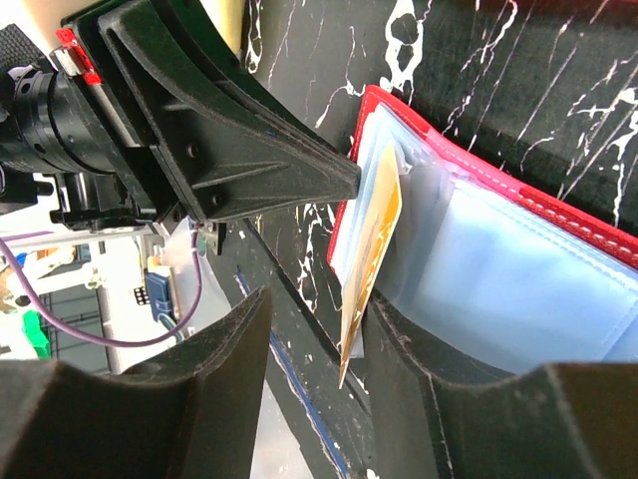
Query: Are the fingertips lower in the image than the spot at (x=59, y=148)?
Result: Yes.
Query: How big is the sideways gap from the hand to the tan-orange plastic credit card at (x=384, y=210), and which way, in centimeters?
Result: 2.4 cm right to line up with the tan-orange plastic credit card at (x=384, y=210).
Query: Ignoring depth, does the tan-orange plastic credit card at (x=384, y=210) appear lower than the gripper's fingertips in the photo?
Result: No.
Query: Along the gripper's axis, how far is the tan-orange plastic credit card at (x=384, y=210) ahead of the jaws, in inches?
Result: 0.7 in along the approach axis.
